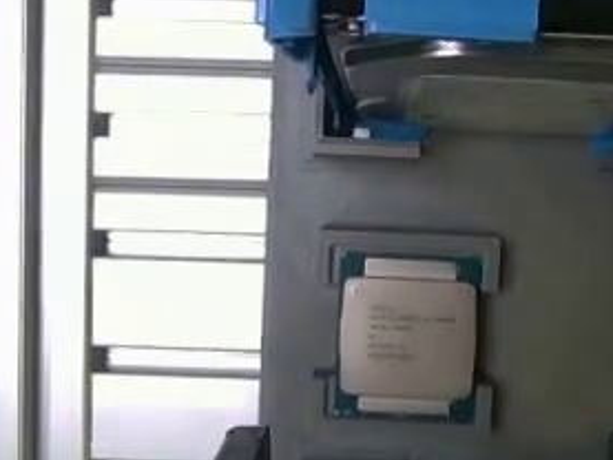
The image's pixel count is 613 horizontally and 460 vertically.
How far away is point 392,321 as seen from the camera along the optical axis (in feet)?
0.890

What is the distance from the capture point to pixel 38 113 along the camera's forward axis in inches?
11.94

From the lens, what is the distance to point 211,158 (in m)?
0.296

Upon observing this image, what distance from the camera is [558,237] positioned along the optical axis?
0.910 feet

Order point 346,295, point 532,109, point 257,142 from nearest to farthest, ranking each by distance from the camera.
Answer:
point 532,109 → point 346,295 → point 257,142

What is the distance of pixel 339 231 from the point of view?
0.904ft

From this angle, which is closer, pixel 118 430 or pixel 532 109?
pixel 532 109

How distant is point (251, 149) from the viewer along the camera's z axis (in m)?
0.294

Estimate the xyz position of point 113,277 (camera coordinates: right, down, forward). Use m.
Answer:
(-0.065, 0.016, 0.303)

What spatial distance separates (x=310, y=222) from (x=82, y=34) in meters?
0.100

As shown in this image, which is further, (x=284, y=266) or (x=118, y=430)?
(x=118, y=430)

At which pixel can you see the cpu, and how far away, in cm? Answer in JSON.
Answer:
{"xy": [408, 339], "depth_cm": 27.1}

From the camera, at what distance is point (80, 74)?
29.8cm

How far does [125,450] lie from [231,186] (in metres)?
0.098

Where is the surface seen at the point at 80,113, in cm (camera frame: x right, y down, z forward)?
(-7.6, -3.9, 29.9)

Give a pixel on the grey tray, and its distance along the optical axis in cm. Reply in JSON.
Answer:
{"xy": [587, 304], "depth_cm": 27.8}

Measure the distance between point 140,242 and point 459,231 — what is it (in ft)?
0.354

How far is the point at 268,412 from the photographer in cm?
29.0

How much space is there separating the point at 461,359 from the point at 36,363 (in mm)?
147
